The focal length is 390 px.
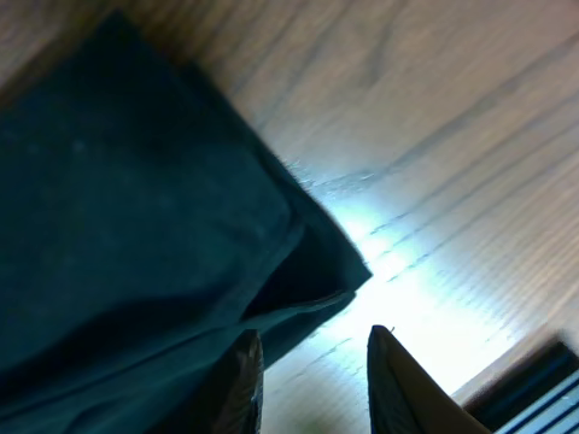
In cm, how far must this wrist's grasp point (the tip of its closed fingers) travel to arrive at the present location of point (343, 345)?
11.9

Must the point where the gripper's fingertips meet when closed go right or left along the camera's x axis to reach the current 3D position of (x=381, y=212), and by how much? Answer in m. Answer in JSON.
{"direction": "right", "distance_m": 0.037}

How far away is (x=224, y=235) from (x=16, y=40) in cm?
9.7

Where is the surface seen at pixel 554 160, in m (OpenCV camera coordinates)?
(0.129, -0.027, 0.182)

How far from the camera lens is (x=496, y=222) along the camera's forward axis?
19.1cm

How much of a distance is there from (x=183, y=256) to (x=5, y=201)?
0.07m

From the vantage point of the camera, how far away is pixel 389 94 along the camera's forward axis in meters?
0.16

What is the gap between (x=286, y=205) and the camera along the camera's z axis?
16.7 cm

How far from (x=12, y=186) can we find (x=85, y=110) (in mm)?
39

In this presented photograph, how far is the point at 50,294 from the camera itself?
166 millimetres

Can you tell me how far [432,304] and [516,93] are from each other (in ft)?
0.36

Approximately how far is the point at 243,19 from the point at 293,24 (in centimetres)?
1.8

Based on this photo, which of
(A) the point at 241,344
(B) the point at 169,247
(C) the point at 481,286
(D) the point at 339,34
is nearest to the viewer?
(A) the point at 241,344

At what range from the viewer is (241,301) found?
0.18 meters

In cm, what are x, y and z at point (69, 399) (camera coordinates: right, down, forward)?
(-9.9, 8.3, 18.2)

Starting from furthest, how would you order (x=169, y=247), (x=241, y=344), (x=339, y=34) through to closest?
(x=169, y=247), (x=339, y=34), (x=241, y=344)

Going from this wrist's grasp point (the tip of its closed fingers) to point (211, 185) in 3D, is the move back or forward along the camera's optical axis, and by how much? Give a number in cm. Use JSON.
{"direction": "forward", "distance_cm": 6.4}

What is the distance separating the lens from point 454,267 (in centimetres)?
19.8

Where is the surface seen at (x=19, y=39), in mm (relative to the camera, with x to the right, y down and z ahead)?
(-87, -58, 131)

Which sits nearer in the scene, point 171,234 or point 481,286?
point 171,234

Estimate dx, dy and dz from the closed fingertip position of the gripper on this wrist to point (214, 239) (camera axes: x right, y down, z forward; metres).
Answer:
(-0.037, -0.025, 0.074)

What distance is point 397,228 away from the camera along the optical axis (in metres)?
0.18

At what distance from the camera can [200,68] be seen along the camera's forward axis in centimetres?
14.3

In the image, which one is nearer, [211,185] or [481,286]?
[211,185]

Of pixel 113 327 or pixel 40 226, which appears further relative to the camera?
pixel 113 327

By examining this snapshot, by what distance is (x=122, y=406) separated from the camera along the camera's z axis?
192 mm

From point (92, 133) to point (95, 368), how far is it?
0.10 metres
